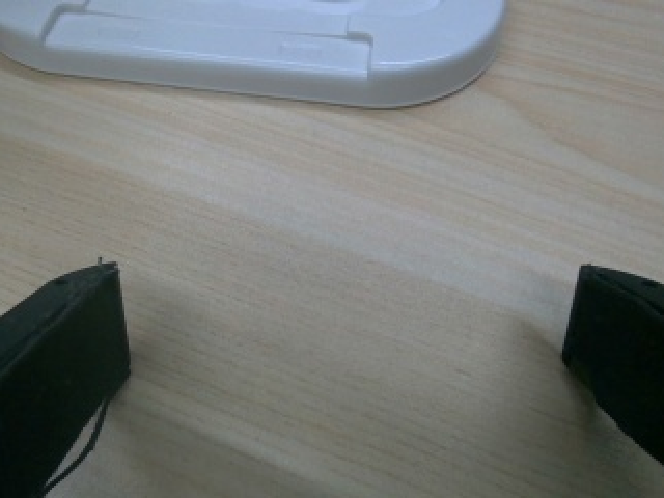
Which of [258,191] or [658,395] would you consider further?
[258,191]

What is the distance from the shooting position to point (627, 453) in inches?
3.64

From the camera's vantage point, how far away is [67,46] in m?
0.124

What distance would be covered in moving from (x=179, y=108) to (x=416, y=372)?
9.6 centimetres

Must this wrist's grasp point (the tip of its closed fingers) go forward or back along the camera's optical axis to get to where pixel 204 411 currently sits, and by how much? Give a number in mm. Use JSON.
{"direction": "back", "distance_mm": 21}

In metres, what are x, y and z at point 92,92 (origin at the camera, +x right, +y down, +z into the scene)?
(-0.072, -0.047, 0.130)

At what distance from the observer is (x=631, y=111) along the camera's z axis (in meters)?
0.135

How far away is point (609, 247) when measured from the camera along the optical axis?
11.4cm

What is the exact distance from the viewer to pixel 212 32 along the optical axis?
12.8 centimetres

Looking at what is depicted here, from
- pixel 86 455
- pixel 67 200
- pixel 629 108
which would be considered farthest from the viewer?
pixel 629 108

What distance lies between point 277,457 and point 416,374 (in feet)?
0.110

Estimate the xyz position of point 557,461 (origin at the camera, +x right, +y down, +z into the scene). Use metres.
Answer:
(0.044, 0.042, 0.091)

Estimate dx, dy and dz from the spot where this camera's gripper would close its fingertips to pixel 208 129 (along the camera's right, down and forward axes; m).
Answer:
(-0.037, -0.040, 0.012)

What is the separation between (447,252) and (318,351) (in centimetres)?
4.0

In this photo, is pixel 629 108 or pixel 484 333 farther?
pixel 629 108

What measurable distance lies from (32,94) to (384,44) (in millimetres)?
105

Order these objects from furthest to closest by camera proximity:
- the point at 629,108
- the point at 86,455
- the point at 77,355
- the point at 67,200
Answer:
the point at 629,108, the point at 67,200, the point at 86,455, the point at 77,355

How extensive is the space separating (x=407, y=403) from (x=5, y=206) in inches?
4.34

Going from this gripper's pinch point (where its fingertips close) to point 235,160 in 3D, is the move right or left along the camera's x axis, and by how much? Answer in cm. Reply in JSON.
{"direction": "left", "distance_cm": 2.8}

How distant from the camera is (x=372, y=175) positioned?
0.395 ft

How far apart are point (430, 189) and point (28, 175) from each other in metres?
0.107

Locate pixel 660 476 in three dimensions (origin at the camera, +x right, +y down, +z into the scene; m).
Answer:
(0.063, 0.044, 0.091)

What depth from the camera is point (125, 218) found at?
4.37 inches

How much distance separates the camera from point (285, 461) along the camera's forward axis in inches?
3.47

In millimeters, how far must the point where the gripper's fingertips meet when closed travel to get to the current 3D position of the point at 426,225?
25

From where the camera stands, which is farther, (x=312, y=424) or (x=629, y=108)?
(x=629, y=108)

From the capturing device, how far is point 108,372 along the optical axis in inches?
2.90
